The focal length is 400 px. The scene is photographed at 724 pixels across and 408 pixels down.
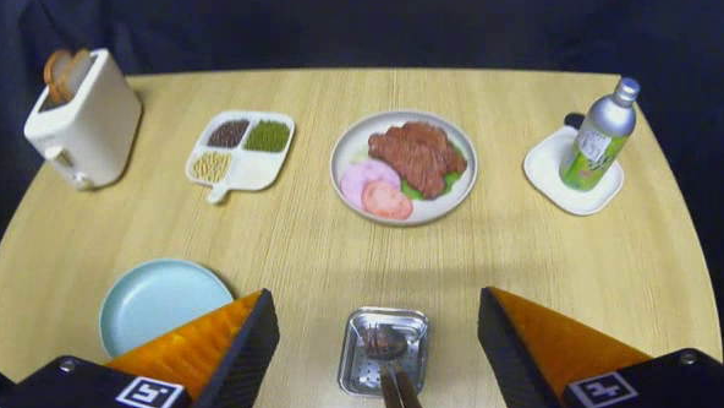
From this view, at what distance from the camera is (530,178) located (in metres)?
0.508

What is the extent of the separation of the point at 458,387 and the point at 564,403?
0.355 meters

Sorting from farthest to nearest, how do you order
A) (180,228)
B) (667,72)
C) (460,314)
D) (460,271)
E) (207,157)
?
(667,72) > (207,157) > (180,228) > (460,271) > (460,314)

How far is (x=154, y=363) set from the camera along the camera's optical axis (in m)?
0.094

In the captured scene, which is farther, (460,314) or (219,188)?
(219,188)

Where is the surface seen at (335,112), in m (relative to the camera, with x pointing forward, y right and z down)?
(0.632, -0.044, -0.169)

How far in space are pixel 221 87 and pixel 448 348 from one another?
62.9 centimetres

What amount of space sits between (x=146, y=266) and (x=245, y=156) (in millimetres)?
234

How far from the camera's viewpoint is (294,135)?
24.00 inches

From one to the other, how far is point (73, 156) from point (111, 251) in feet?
0.569

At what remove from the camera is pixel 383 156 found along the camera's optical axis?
21.25 inches

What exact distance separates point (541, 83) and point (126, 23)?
91.6 centimetres

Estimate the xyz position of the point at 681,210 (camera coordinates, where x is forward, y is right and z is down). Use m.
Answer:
(0.444, 0.454, 0.035)

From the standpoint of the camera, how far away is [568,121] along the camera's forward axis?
1.851 ft

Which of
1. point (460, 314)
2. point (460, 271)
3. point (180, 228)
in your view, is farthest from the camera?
point (180, 228)

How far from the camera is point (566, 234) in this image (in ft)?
1.516

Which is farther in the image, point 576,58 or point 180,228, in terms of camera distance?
point 576,58

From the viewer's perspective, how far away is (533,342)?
105 millimetres

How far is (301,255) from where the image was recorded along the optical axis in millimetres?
493

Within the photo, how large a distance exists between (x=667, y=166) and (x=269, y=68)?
79.2 cm

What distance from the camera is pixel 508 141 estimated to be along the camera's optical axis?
56.0cm

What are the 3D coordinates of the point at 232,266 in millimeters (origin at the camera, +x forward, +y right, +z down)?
(490, -163, 95)

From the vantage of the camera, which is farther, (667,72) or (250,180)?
(667,72)
